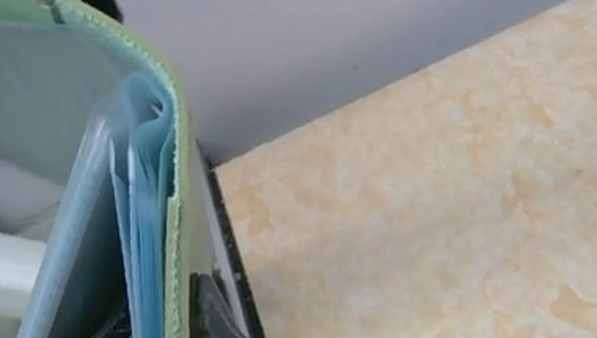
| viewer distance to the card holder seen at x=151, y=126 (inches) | 4.1 |
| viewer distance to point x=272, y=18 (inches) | 29.9 |
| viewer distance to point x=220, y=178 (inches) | 31.0 |
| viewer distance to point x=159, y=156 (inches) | 4.0 |
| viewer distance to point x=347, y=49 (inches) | 32.0 |
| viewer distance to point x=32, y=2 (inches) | 4.5 |
